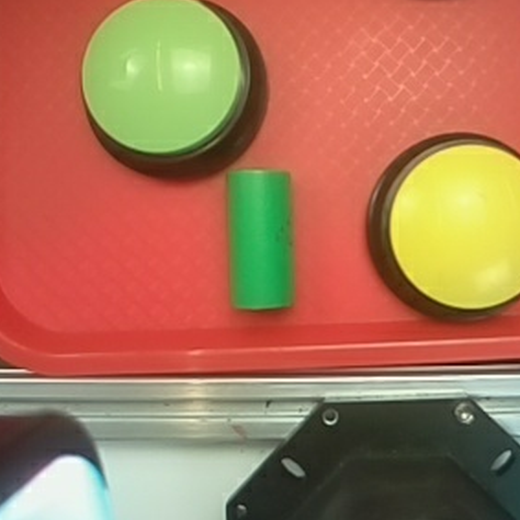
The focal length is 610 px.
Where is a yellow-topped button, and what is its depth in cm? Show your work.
Position in the image: (467, 225)
Edges: (470, 142), (470, 309)
Size in the image = 309 - 142 = 167 px
Real size ≈ 7.3 cm
Depth = focal length × real size / size in the image = 610 × 7.3 / 167 = 26.7 cm
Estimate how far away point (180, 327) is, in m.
0.291
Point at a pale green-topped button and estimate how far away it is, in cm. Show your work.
Position in the image: (164, 79)
Edges: (83, 75), (247, 75)
Size in the image = 247 - 83 = 164 px
Real size ≈ 7.4 cm
Depth = focal length × real size / size in the image = 610 × 7.4 / 164 = 27.5 cm
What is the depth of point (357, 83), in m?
0.295
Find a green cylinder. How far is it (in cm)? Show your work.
Position in the image: (263, 237)
Edges: (258, 169), (262, 309)
Size in the image = √((262 - 258)² + (309 - 169)²) = 140 px
Real size ≈ 6.3 cm
Depth = focal length × real size / size in the image = 610 × 6.3 / 140 = 27.4 cm
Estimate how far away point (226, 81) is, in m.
0.266
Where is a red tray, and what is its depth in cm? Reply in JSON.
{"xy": [19, 10], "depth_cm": 29.6}
